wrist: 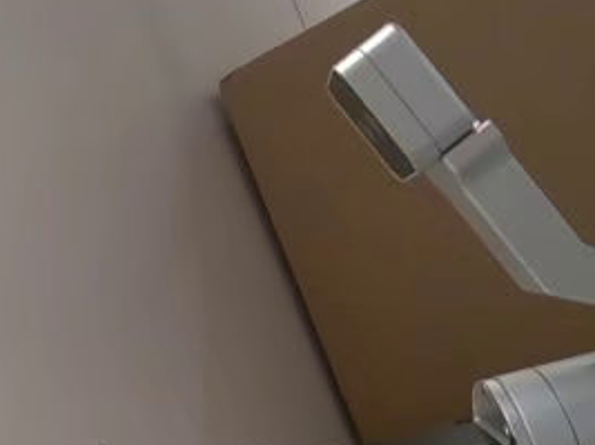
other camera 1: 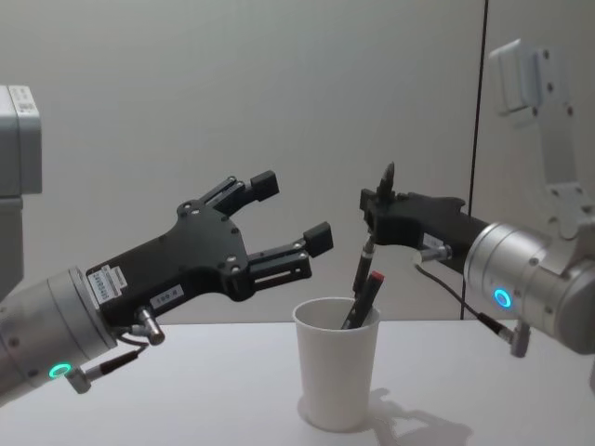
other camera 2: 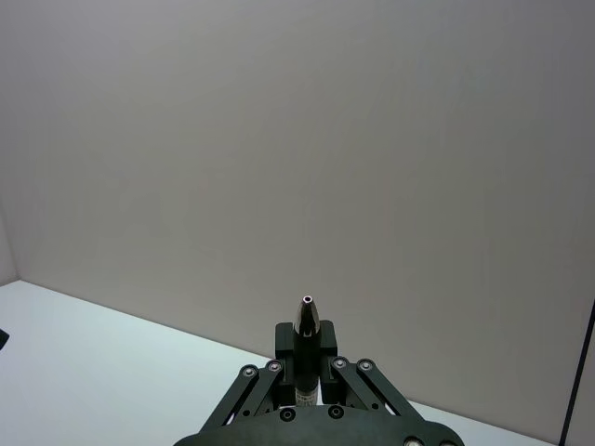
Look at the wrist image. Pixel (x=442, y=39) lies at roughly 94.7 cm from the camera.
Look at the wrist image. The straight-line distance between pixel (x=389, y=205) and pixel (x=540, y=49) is 22.3 cm.
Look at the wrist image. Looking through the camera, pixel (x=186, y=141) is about 98.4 cm away.
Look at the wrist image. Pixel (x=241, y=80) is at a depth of 104.9 cm.
